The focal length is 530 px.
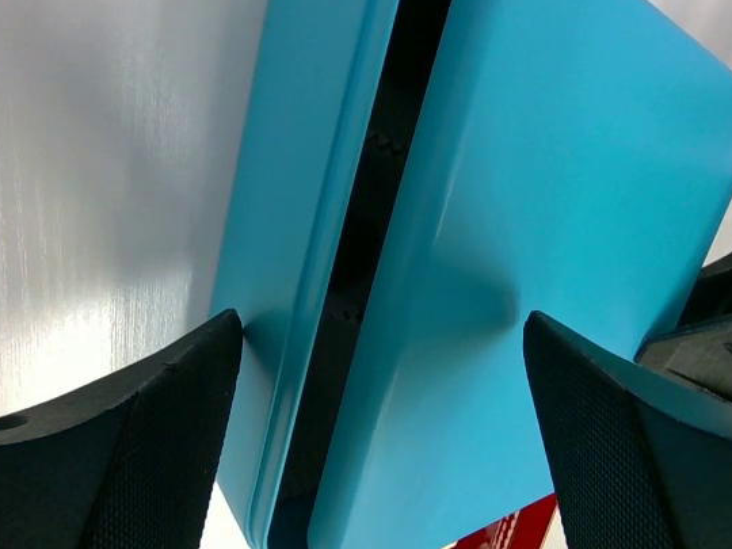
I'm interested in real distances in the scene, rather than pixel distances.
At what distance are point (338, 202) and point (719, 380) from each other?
0.652 ft

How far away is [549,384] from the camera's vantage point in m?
0.126

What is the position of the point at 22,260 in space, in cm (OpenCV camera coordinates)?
(-9.0, -0.4, 14.4)

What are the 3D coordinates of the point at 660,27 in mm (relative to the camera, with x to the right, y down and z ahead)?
(77, -65, 133)

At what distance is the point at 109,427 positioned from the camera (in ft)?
0.265

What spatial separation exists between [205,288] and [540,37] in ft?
0.403

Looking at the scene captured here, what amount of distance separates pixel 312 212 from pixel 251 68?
0.212 feet

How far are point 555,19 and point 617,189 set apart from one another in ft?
0.195

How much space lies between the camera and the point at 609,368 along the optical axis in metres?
0.099

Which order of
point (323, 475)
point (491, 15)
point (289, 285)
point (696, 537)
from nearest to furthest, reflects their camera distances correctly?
point (696, 537), point (491, 15), point (289, 285), point (323, 475)

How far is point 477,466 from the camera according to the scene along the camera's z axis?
16.7cm

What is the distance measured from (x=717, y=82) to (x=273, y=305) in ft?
0.499

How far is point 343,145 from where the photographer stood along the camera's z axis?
4.28 inches

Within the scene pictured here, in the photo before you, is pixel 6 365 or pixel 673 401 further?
pixel 6 365

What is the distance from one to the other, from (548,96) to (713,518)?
90 mm

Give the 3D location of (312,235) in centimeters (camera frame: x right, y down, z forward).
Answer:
(-1.2, -0.9, 11.6)

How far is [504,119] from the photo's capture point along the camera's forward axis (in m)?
0.115

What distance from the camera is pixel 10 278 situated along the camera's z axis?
144 mm

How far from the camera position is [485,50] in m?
0.105

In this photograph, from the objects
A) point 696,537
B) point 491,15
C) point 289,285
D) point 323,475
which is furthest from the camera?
point 323,475

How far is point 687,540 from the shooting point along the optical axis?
0.069 m

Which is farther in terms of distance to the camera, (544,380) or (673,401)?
(544,380)

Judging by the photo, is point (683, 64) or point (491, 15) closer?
point (491, 15)
